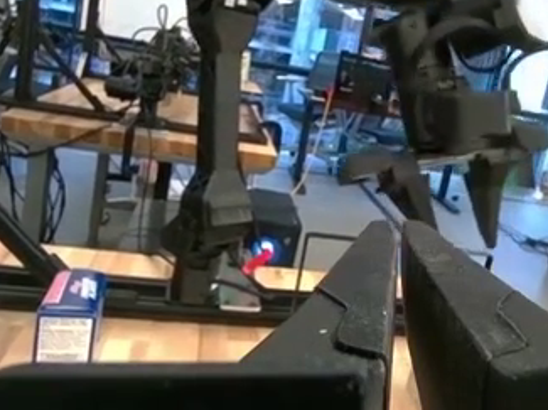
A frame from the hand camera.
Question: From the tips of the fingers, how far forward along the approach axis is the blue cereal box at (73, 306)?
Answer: Around 27.0 cm

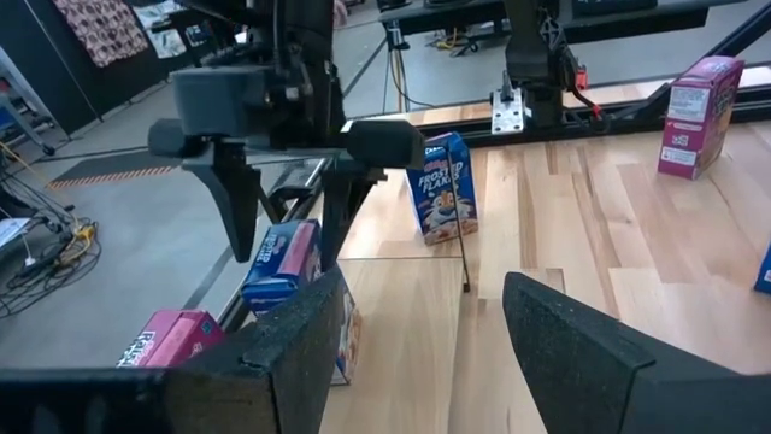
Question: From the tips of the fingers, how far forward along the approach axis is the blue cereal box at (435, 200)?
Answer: Around 34.2 cm

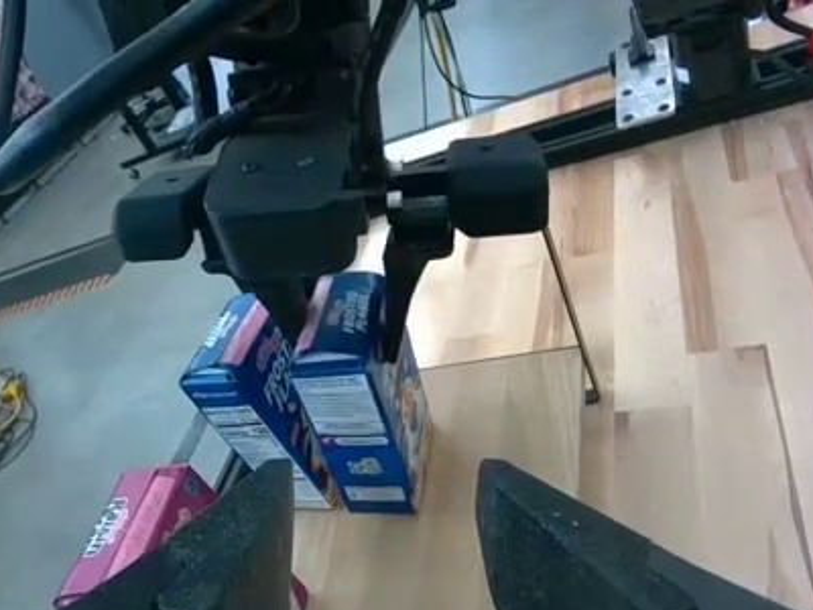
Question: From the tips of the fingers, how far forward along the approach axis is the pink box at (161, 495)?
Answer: Around 16.0 cm

